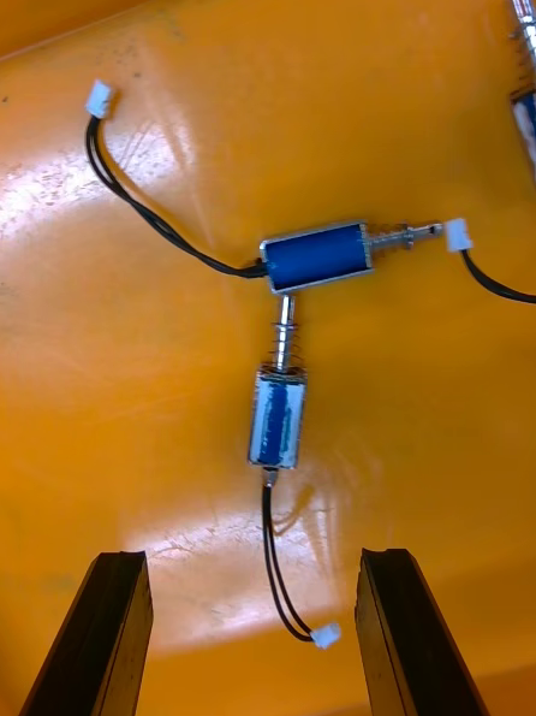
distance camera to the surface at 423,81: 128 millimeters
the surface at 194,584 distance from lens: 183 millimeters
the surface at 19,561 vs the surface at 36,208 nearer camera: the surface at 36,208
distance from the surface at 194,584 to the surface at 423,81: 187 millimeters
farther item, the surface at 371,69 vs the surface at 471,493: the surface at 471,493
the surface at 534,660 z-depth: 198 millimeters
